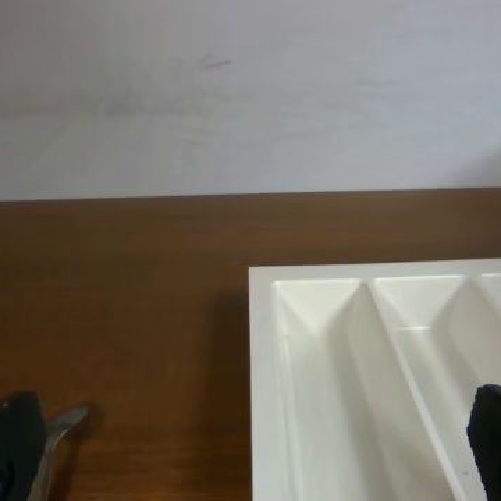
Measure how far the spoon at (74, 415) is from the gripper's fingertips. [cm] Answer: 24.6
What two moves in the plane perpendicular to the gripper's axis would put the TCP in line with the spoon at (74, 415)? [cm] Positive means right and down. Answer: -12.3, 15.5
